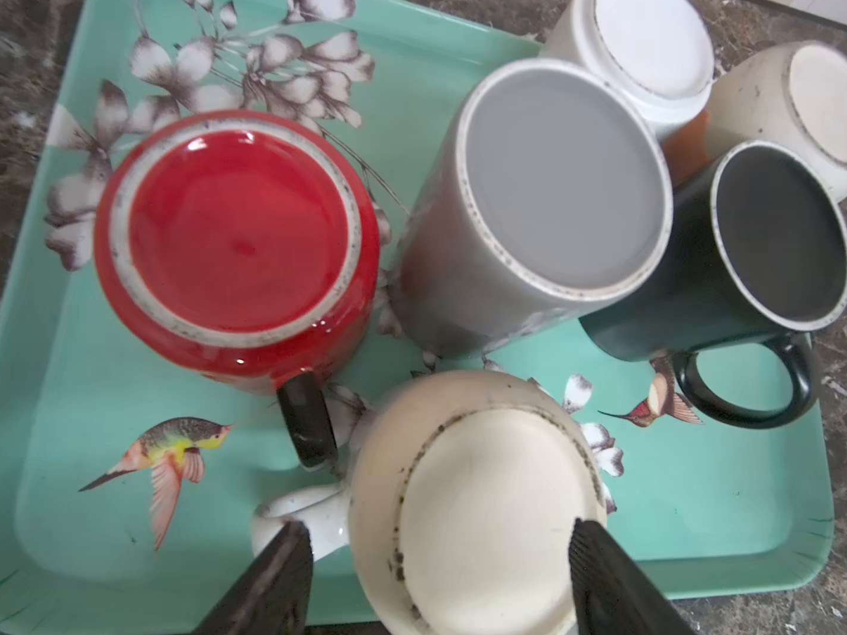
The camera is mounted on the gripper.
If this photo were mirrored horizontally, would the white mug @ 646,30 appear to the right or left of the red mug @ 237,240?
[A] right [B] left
[B]
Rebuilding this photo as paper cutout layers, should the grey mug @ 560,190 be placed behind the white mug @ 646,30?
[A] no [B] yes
[A]
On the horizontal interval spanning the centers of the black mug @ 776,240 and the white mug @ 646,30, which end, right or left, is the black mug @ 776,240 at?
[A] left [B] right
[B]
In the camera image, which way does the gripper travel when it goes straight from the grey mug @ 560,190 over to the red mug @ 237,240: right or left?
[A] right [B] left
[B]
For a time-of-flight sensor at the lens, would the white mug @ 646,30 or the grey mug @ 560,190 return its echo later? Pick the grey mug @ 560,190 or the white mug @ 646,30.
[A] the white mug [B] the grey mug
[A]
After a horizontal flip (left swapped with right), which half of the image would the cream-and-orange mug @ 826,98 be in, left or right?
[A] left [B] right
[A]
